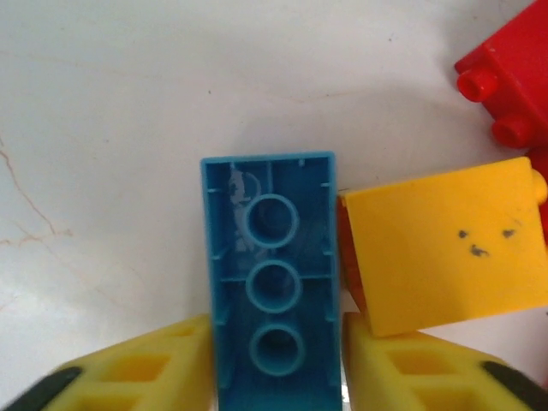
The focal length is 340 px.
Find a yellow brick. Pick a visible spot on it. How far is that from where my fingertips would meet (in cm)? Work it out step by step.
Where the fingertips would meet: pixel (280, 330), depth ~ 9.4 cm
Yellow brick: pixel (445, 248), depth ~ 6.9 cm
Ahead = object depth - fingertip depth = 6.9 - 9.4 = -2.5 cm
Right of the fingertips ~ 3.4 cm
Down from the fingertips ~ -2.6 cm
Total distance = sqrt(ahead**2 + right**2 + down**2) = sqrt((-2.5)**2 + 3.4**2 + (-2.6)**2) = 5.0 cm
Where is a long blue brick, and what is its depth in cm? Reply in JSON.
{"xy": [272, 283], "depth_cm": 8.9}
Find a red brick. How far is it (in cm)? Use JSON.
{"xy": [505, 81], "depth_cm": 8.3}
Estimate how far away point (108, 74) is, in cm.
10.4
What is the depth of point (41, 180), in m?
0.107
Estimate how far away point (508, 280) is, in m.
0.069
